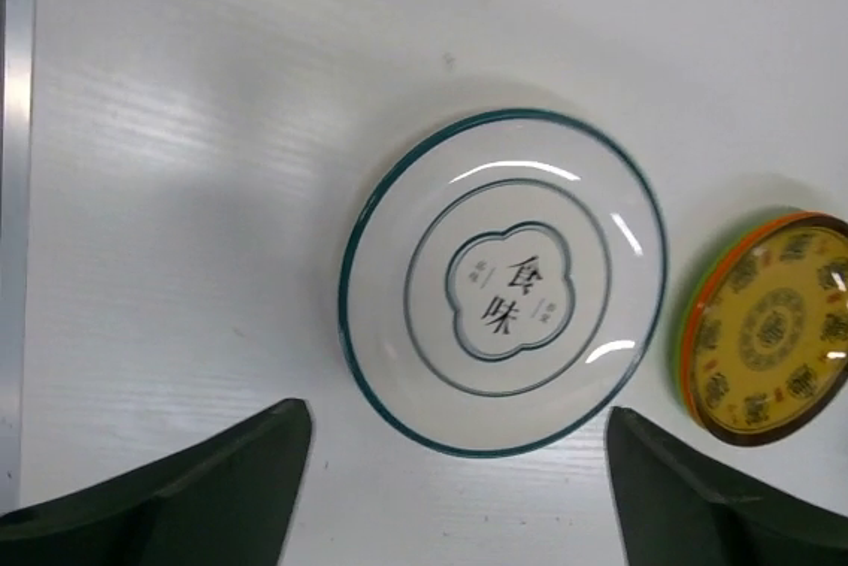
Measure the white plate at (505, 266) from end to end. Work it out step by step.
True size ~ 18.2 cm
Opposite edges: (431, 447), (572, 119)
Apparent size = sqrt((572 - 431)**2 + (447 - 119)**2) = 357 px
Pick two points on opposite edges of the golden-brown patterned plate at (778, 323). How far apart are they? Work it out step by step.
True size ~ 14.8 cm
Opposite edges: (708, 428), (846, 222)
Apparent size = sqrt((846 - 708)**2 + (428 - 222)**2) = 248 px
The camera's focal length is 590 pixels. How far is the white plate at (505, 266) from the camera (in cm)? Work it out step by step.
Distance = focal length * true size / apparent size = 590 * 18.2 / 357 = 30.1 cm
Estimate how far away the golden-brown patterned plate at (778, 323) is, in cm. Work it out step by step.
Distance = focal length * true size / apparent size = 590 * 14.8 / 248 = 35.2 cm
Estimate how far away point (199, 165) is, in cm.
24.3
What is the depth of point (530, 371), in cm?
33.5
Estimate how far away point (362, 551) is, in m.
0.34
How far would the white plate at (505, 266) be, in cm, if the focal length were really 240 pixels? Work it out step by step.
Distance = focal length * true size / apparent size = 240 * 18.2 / 357 = 12.2 cm
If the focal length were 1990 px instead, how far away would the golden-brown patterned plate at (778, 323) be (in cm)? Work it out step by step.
Distance = focal length * true size / apparent size = 1990 * 14.8 / 248 = 118.8 cm
